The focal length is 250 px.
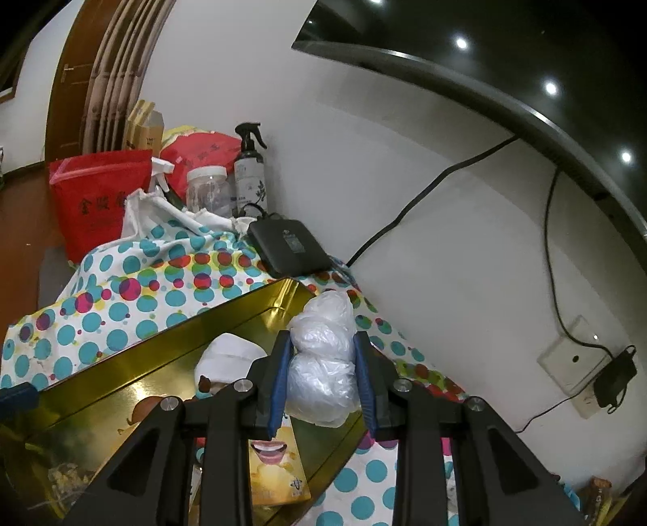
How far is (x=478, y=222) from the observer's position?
25.3 centimetres

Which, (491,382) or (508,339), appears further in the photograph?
(491,382)

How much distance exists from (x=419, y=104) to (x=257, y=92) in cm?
35.8

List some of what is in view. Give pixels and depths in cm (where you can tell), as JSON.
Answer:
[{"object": "gold tin", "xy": [134, 356], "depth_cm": 13.6}, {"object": "clear jar", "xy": [207, 190]}, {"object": "red bag", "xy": [95, 202]}, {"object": "crumpled white plastic bag", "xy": [324, 360], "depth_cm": 9.9}, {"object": "spray bottle", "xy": [250, 170], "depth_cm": 39.4}, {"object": "spotted cloth", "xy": [162, 283], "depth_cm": 23.9}]

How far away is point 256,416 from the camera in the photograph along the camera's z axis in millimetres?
67

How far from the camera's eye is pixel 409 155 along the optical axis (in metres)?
0.286

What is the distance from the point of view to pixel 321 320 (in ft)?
0.368

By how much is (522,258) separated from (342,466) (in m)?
0.284

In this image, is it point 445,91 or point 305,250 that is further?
point 305,250

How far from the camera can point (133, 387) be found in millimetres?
144

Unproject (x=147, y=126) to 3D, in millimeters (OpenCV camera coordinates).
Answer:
(-291, -247, 282)

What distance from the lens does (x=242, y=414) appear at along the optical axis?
0.222ft

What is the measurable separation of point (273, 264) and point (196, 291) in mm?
109

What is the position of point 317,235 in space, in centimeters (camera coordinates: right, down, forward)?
(-0.8, -6.6, 41.6)

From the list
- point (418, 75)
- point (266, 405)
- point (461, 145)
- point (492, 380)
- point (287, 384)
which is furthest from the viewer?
point (492, 380)

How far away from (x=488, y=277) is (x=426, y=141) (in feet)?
0.620

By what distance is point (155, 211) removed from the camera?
0.298m

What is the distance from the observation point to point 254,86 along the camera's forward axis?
1.385 feet
